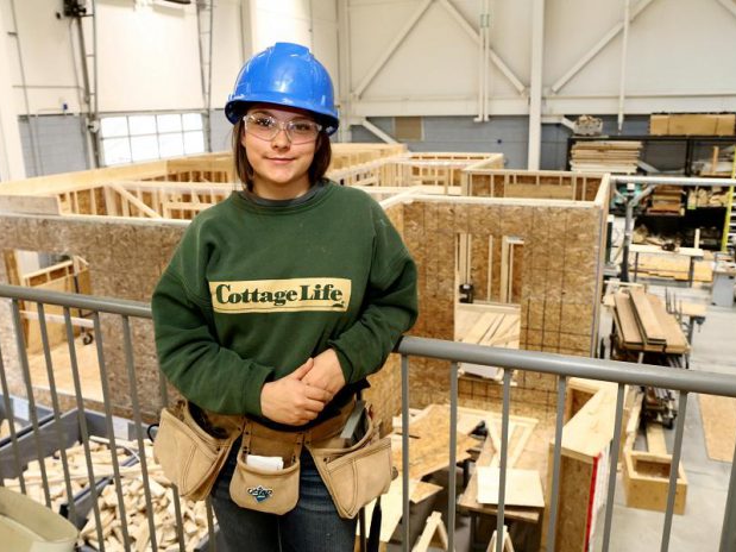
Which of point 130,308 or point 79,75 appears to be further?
point 79,75

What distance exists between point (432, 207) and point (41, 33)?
716cm

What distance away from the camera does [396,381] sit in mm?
7270

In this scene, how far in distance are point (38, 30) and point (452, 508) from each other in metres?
10.5

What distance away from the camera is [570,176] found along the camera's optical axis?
869 cm

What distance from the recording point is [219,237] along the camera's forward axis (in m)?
1.75

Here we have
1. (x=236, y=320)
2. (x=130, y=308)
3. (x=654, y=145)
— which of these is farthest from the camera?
(x=654, y=145)

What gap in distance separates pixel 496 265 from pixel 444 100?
8.79 meters

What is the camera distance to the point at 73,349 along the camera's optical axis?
7.82 feet

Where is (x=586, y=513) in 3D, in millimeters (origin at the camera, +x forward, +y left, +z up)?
(4762, -1641, -1779)

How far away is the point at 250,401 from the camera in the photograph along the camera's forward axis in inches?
67.6

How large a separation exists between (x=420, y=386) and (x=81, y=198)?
5081 mm

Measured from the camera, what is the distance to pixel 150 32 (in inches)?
474

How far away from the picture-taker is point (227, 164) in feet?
33.6

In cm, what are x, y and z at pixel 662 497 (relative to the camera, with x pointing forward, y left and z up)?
(573, -266, -200)

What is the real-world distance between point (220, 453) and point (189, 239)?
2.06ft

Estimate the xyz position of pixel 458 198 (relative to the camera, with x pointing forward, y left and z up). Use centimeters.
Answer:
(678, -97, 83)

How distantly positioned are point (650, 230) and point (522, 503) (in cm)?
1172

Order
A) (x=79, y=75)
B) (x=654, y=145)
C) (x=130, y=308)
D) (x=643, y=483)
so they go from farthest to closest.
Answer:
(x=654, y=145), (x=79, y=75), (x=643, y=483), (x=130, y=308)

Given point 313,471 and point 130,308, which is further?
point 130,308

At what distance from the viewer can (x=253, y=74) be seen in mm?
1727

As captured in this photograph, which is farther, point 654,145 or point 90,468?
point 654,145

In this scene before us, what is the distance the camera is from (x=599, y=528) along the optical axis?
18.1 feet
